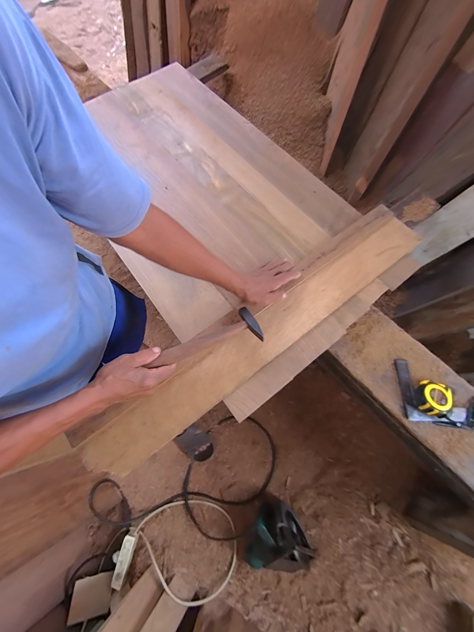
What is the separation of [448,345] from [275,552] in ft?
3.297

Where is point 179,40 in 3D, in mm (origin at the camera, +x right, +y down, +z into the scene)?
(-279, -1343, 1217)

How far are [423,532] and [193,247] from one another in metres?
1.298

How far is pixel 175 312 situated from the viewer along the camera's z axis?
593mm

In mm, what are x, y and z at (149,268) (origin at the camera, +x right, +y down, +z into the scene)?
(-218, -118, 619)

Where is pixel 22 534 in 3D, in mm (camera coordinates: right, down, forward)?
(-622, 635, 723)

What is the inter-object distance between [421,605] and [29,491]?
4.577ft

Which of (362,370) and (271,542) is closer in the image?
(362,370)

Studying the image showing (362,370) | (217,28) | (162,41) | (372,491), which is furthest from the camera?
(162,41)

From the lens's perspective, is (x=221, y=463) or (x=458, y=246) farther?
(x=221, y=463)

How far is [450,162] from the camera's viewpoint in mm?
763

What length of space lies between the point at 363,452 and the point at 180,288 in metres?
0.996

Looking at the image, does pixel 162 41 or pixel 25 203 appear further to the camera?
pixel 162 41

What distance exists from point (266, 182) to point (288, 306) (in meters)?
0.401

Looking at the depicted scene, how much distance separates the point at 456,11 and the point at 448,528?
56.14 inches

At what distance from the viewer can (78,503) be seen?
0.889 m

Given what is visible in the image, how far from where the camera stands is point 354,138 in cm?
102.0

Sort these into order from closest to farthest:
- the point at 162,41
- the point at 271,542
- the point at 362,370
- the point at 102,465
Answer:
the point at 102,465 < the point at 362,370 < the point at 271,542 < the point at 162,41

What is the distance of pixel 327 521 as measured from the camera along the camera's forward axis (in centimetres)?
97.8

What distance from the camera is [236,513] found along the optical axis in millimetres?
968

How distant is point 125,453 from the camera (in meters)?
0.478

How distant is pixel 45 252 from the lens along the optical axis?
0.896 ft

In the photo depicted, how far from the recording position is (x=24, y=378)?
306mm
